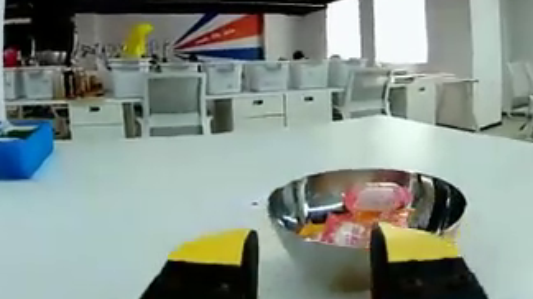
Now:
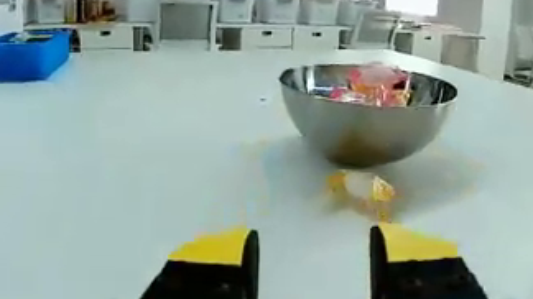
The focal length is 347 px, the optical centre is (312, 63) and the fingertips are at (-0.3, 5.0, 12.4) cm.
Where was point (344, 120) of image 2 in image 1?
[341, 259]
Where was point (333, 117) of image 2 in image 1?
[329, 254]
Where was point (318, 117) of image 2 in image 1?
[311, 256]
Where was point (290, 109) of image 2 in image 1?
[282, 240]
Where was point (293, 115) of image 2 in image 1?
[286, 246]
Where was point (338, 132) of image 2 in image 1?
[335, 269]
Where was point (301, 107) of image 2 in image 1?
[294, 242]
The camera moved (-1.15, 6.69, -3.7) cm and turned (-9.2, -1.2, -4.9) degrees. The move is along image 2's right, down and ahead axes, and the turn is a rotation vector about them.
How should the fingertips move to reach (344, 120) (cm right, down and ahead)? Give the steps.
In image 1: (341, 259)
Lens distortion: too large to triangulate
Depth ≈ 30.0 cm
Right of the camera ≈ 2.8 cm
Down from the camera ≈ 5.1 cm
From the fingertips = (right, down, depth) - fingertips = (2.8, 5.1, 30.0) - (-0.3, 5.0, 12.4) = (3.1, 0.1, 17.6) cm
Between the fingers? no
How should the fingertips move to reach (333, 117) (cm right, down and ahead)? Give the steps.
In image 1: (329, 254)
Lens distortion: too large to triangulate
Depth ≈ 30.4 cm
Right of the camera = (x - centre x) * depth / focal length = (333 - 312) * 30.4 / 347 = 1.8 cm
Down from the camera = (y - centre y) * depth / focal length = (117 - 63) * 30.4 / 347 = 4.7 cm
From the fingertips = (right, down, depth) - fingertips = (1.8, 4.7, 30.4) - (-0.3, 5.0, 12.4) = (2.1, -0.3, 18.0) cm
Between the fingers? no
